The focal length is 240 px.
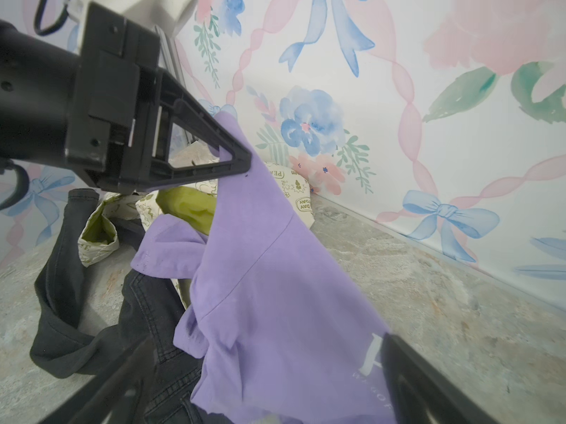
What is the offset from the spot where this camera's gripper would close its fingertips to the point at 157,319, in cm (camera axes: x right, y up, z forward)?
(-15.7, -8.1, 20.6)

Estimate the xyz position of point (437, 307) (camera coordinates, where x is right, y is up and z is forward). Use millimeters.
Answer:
(258, -150, 415)

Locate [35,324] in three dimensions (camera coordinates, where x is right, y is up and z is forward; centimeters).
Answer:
(-40.8, -17.5, 36.7)

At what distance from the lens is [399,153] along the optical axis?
0.44 metres

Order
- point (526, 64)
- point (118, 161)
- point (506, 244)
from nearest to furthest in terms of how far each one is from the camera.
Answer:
point (118, 161) < point (526, 64) < point (506, 244)

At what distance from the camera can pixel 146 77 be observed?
0.402 feet

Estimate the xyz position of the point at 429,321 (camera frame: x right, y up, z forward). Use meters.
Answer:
(0.235, -0.166, 0.399)

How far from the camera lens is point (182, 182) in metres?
0.14

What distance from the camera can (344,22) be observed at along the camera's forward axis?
1.218ft

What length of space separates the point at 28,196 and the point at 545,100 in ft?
2.85

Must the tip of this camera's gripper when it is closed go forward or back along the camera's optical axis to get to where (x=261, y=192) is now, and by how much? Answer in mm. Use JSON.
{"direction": "forward", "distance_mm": 96}

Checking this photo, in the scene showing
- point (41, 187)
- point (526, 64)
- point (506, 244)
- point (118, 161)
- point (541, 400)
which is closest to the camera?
point (118, 161)

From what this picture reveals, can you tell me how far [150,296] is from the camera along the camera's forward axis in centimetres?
30.6

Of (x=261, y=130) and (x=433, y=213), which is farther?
(x=261, y=130)

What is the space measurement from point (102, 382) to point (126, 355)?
1.2cm

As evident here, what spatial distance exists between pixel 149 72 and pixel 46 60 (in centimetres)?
4.2

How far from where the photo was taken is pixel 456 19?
0.31 metres

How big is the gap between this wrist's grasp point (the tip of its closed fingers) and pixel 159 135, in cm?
12.3

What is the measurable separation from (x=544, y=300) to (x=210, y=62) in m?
0.79

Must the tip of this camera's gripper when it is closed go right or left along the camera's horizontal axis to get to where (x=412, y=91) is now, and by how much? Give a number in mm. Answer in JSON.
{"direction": "right", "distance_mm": 204}

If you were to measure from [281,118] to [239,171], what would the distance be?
39.6 cm

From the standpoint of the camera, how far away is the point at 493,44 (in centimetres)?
30.6

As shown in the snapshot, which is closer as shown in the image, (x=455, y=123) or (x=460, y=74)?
(x=460, y=74)

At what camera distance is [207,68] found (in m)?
0.56

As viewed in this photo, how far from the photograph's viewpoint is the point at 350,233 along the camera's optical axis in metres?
0.51

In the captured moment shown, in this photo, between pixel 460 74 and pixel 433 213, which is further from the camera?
pixel 433 213

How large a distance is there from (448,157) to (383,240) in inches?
7.08
